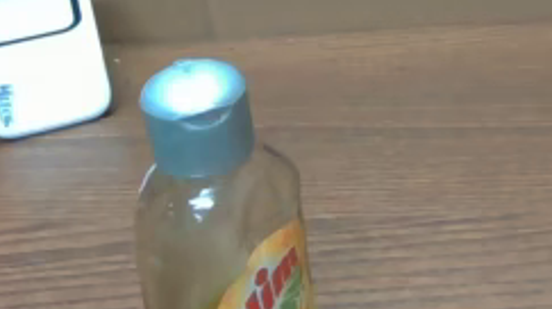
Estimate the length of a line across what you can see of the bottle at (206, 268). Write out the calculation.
Real span ~ 5.1 cm
Edge pixels: (141, 279), (305, 254)
Span in the image = sqrt((305 - 141)**2 + (279 - 254)**2) = 166 px
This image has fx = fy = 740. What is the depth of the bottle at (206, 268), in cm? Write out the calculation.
Distance from the camera = focal length * real span / span in the image = 740 * 5.1 / 166 = 22.7 cm
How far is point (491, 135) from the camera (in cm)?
47.5
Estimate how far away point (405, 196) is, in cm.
42.3
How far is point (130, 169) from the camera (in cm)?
47.8
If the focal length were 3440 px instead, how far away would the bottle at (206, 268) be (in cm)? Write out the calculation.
Distance from the camera = focal length * real span / span in the image = 3440 * 5.1 / 166 = 105.7 cm
